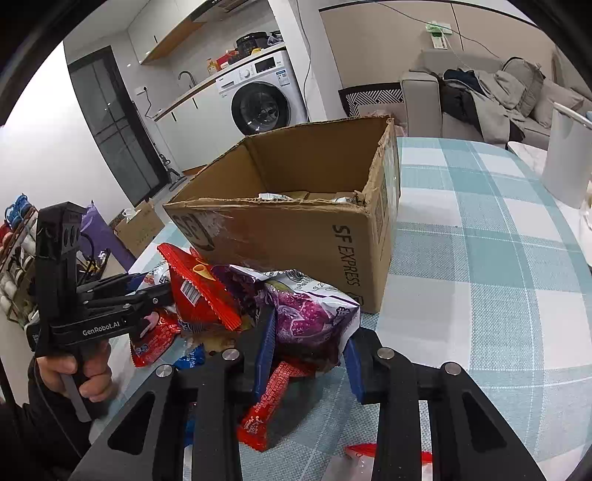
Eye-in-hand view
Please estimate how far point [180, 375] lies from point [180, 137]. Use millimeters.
2636 mm
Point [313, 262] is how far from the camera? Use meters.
0.146 m
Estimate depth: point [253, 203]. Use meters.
0.128 m
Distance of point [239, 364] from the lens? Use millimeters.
73 mm
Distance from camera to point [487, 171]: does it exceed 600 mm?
No
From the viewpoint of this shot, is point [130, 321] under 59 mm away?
No
